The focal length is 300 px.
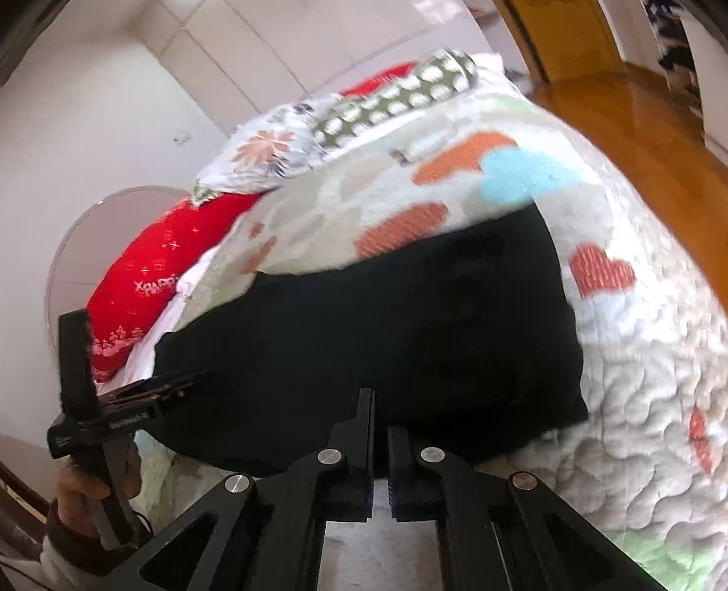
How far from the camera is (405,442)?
0.085 meters

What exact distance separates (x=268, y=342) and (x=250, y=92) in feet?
8.259

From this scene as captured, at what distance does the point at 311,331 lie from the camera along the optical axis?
222 millimetres

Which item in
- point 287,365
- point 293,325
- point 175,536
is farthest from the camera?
point 293,325

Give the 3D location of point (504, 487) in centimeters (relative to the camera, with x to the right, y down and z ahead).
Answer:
(3.7, 5.1, 6.1)

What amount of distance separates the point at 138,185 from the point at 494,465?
2.276 m

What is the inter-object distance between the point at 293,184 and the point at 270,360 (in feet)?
1.811

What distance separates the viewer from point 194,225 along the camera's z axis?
2.629 feet

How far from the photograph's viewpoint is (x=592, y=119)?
1119 millimetres

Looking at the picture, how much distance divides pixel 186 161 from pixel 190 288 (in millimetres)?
1756

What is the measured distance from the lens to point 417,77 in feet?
1.652

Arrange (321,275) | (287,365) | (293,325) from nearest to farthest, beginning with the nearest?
(287,365), (293,325), (321,275)

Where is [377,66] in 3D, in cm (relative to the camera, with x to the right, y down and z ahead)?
(7.4, -158.5, 162.0)

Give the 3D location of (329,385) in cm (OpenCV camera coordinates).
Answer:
(-2.2, 5.5, 18.0)

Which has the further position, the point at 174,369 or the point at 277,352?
the point at 174,369

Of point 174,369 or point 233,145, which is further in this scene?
point 233,145

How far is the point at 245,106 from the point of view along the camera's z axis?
2005mm

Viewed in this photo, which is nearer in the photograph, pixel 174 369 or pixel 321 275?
pixel 321 275

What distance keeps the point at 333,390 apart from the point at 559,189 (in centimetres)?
22.4

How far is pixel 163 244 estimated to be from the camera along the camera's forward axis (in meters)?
0.776

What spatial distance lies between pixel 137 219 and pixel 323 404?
2018 mm

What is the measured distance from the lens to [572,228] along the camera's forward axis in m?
0.162

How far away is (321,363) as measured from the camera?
0.195m
